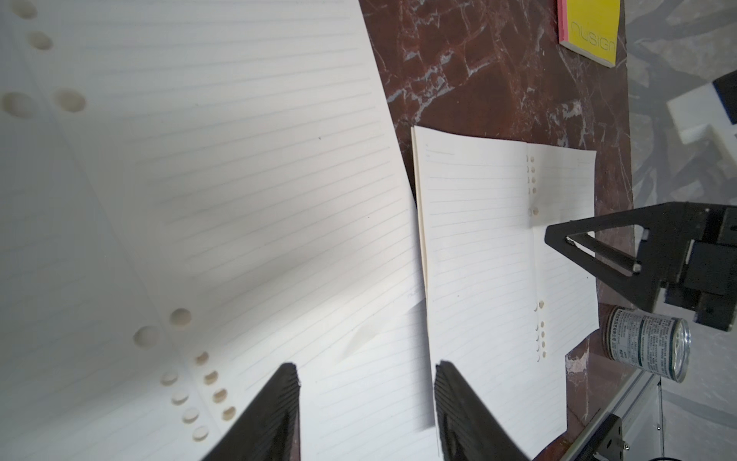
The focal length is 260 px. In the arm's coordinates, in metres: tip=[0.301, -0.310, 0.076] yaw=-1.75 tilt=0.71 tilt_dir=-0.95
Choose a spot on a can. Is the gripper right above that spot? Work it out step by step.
Can: pixel (646, 340)
Spot straight below the gripper: (312, 327)
Error right in the picture ≈ 0.427 m
Error up in the picture ≈ -0.079 m
Picture right, in the arm's axes = (cos(yaw), sin(yaw)) = (cos(-1.75), sin(-1.75)) = (-0.178, -0.984)
Picture up, in the arm's axes = (-sin(yaw), cos(yaw)) = (0.984, -0.178)
Move = error right × picture right + error up × picture up = 0.427 × (-0.178, -0.984) + (-0.079) × (0.984, -0.178) = (-0.154, -0.406) m
Goal = tip + move = (0.301, -0.310) + (-0.154, -0.406) = (0.147, -0.716) m
Distance to move = √((-0.154)² + (-0.406)²) = 0.434 m
Lined up (within 0.02 m)? 0.434 ≥ 0.02, so no
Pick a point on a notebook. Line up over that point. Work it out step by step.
Notebook: pixel (513, 304)
Spot straight below the gripper: (312, 327)
Error right in the picture ≈ 0.193 m
Error up in the picture ≈ -0.014 m (measured parallel to the ground, though from here the point appears above the landing spot)
Picture right, in the arm's axes = (cos(yaw), sin(yaw)) = (cos(-1.75), sin(-1.75)) = (-0.178, -0.984)
Picture up, in the arm's axes = (-sin(yaw), cos(yaw)) = (0.984, -0.178)
Move = error right × picture right + error up × picture up = 0.193 × (-0.178, -0.984) + (-0.014) × (0.984, -0.178) = (-0.048, -0.187) m
Goal = tip + move = (0.301, -0.310) + (-0.048, -0.187) = (0.253, -0.497) m
Distance to move = √((-0.048)² + (-0.187)²) = 0.193 m
Lined up already (within 0.02 m)? 0.193 ≥ 0.02, so no
